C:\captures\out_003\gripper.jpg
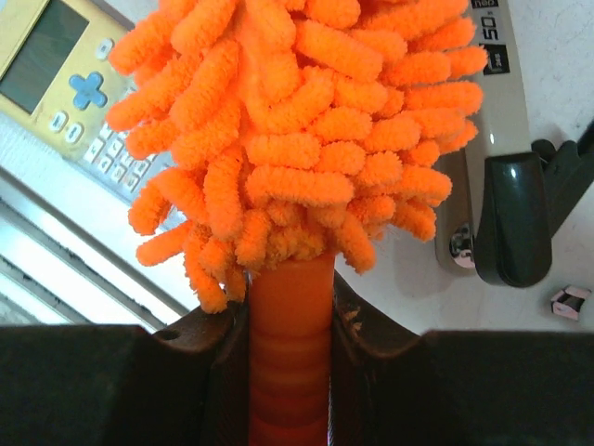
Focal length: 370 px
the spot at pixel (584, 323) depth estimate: 0.227 meters
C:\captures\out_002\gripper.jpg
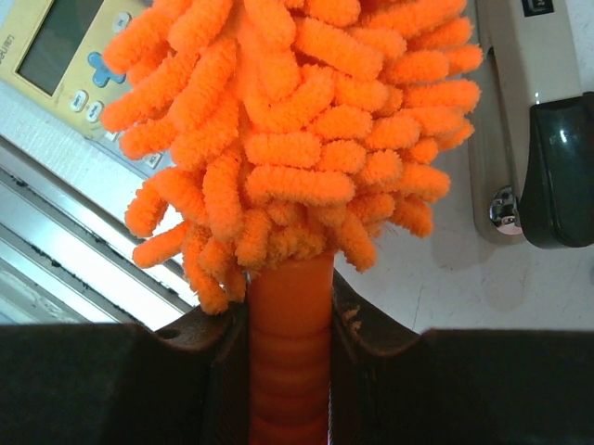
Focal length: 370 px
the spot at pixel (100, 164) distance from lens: 0.216 meters
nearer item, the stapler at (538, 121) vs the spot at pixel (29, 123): the stapler at (538, 121)
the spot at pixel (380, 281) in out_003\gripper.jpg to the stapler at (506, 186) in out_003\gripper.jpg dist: 0.093 meters
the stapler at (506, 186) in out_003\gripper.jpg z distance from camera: 0.169 meters
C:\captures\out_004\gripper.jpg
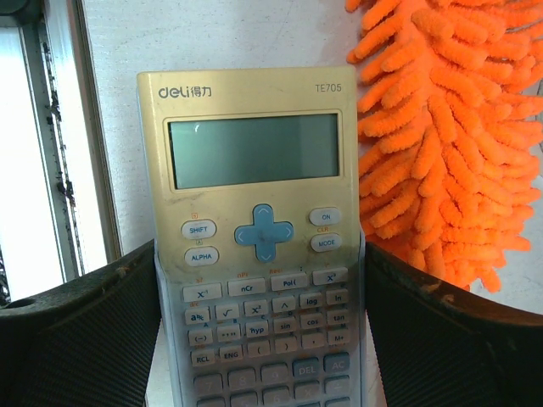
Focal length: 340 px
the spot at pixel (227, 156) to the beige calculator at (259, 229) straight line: 0.026 meters
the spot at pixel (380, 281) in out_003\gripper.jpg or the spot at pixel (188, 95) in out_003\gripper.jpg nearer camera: the spot at pixel (188, 95) in out_003\gripper.jpg
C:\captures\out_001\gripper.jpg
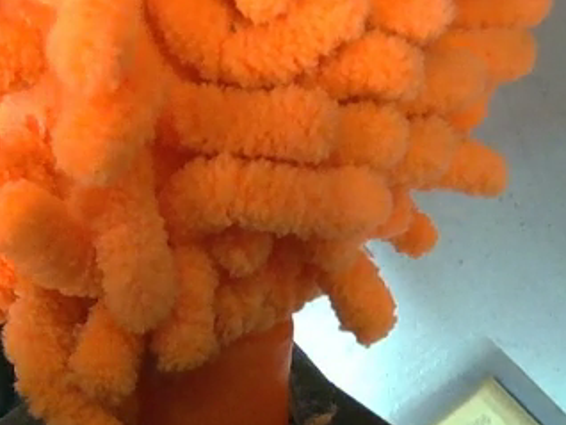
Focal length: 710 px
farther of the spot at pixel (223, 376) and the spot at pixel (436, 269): the spot at pixel (436, 269)
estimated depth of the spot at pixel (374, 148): 0.081 meters
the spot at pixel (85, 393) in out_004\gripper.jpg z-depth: 0.078 meters
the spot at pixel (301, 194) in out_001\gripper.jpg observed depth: 0.077 meters
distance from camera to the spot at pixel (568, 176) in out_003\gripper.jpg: 0.209 meters
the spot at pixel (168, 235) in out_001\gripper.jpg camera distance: 0.078 meters
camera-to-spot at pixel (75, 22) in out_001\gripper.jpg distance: 0.066 meters
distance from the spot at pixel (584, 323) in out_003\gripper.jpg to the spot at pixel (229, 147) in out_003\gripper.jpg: 0.254 meters
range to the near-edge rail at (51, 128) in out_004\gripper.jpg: 0.137 meters
